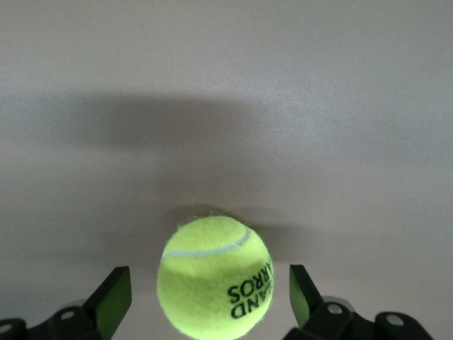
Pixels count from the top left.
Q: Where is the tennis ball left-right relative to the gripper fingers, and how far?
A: right by 0.5 centimeters
